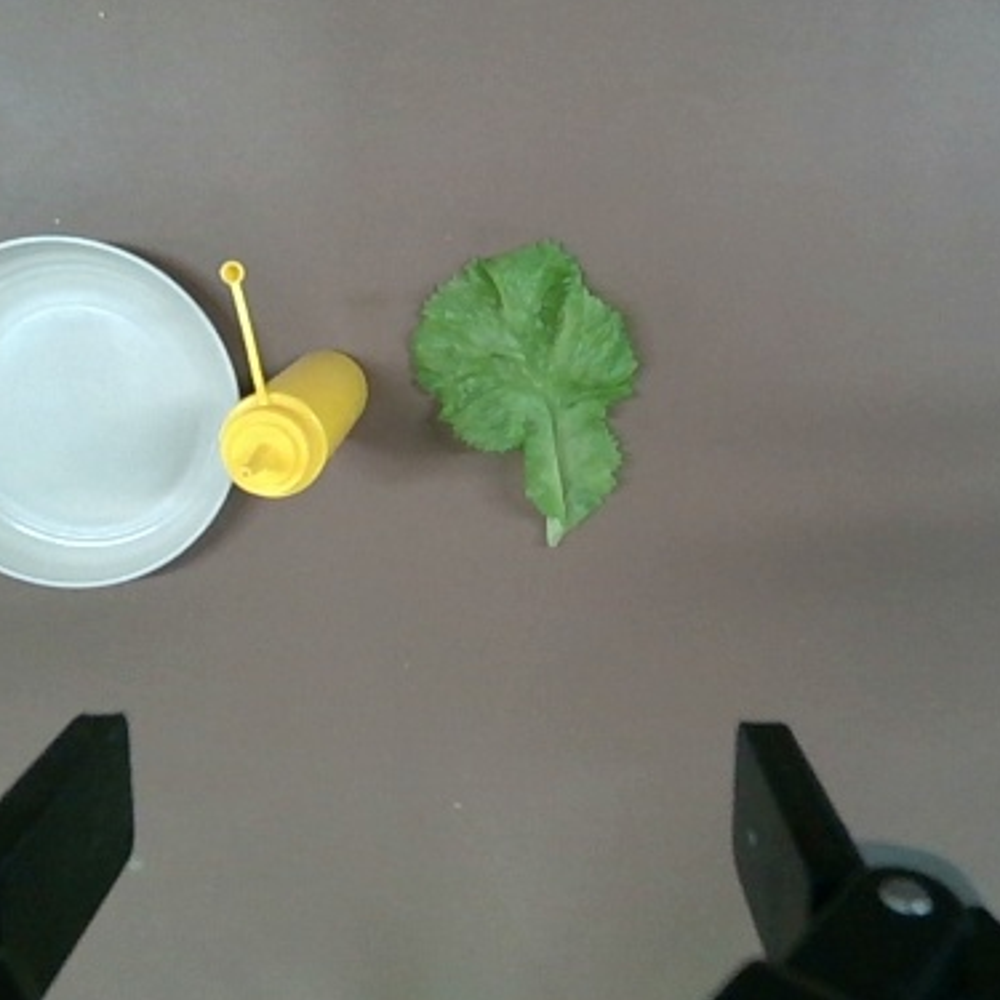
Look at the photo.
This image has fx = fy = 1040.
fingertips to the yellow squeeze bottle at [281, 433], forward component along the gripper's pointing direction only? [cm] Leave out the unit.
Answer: 27.7
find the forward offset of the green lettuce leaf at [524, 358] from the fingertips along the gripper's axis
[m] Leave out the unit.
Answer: 0.408
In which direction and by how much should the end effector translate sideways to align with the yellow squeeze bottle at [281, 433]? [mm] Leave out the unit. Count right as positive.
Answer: -84
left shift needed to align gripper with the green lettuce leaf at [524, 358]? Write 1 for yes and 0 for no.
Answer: 0
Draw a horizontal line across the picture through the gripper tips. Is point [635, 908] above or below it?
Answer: below
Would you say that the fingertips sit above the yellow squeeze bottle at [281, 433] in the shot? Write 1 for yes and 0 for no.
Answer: 0
